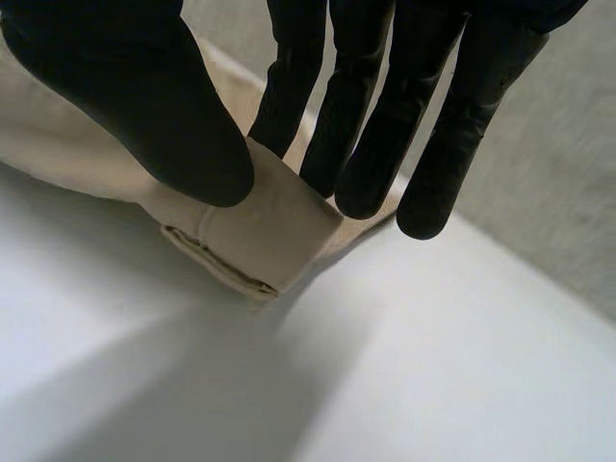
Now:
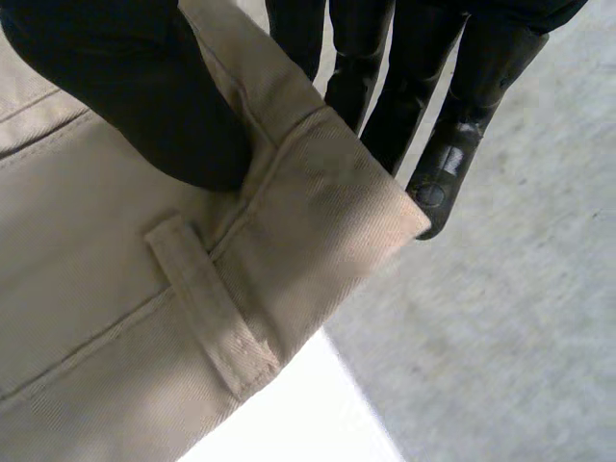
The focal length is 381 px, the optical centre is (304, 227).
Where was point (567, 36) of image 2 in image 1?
out of view
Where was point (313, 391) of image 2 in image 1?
[489, 268]
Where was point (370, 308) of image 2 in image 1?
[509, 179]
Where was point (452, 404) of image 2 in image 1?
out of view
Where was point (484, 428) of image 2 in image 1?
out of view
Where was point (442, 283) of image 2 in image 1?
[582, 119]
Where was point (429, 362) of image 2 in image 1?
[596, 206]
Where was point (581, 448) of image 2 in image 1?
out of view
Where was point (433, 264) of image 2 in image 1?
[565, 104]
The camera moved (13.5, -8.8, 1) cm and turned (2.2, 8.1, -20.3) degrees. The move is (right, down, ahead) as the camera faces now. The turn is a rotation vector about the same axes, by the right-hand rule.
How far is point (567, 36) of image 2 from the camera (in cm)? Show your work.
In image 1: out of view, so can't triangulate
Estimated depth ~ 52.4 cm
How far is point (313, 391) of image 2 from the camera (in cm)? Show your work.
In image 1: (489, 268)
Lens distortion: small
With the camera's turn undone = (489, 268) rotated by (-2.2, -8.1, 20.3) degrees = (402, 330)
Disparity in x = 402 - 313 = 89 px
Pixels from centre = 402 - 304 = 98 px
Depth = (focal length * move right - pixels from centre * move ahead) / disparity = (381 * 13.5 - 98 * 1) / 89 = (5143.5 - 98) / 89 = 5045.5 / 89 = 56.7 cm
